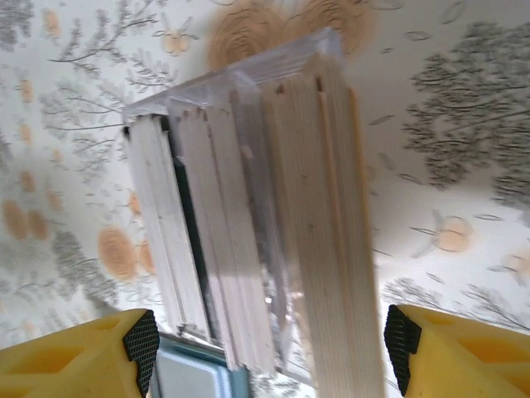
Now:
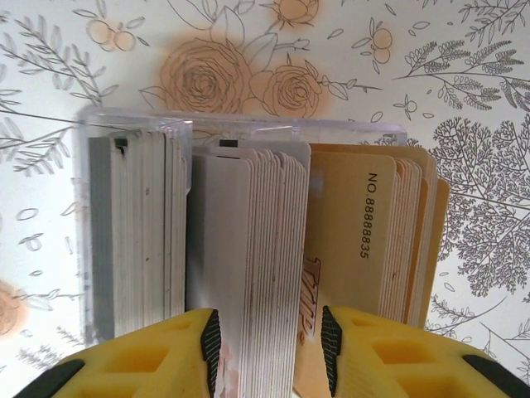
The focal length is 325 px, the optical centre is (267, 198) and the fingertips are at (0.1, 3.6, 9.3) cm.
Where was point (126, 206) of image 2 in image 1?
[138, 177]
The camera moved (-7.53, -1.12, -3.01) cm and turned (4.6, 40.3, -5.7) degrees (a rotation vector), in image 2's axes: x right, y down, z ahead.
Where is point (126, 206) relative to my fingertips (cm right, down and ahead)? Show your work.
In image 1: (138, 177)
Lens distortion: small
Without the rotation = (138, 177) rotated by (-4.6, -40.3, 5.7) degrees = (-333, 153)
Disparity in x = -333 − 126 = -459 px
Pixels from centre = -333 − 267 = -600 px
Depth = (focal length × move right − pixels from centre × move ahead) ÷ disparity = (325 × (-7.53) − (-600) × (-3.01)) ÷ (-459) = (-2447.25 − 1806) ÷ (-459) = -4253.25 ÷ (-459) = 9.3 cm
Right of the camera = (x − centre x) × depth ÷ focal length = (126 − 267) × 9.3 ÷ 325 = -4.0 cm
Down from the camera = (y − centre y) × depth ÷ focal length = (206 − 198) × 9.3 ÷ 325 = 0.2 cm
From the fingertips = (right, down, depth) − fingertips = (-4.0, 0.2, 9.3) − (0.1, 3.6, 9.3) = (-4.1, -3.4, 0.0) cm
Is that point where the fingertips would close? no
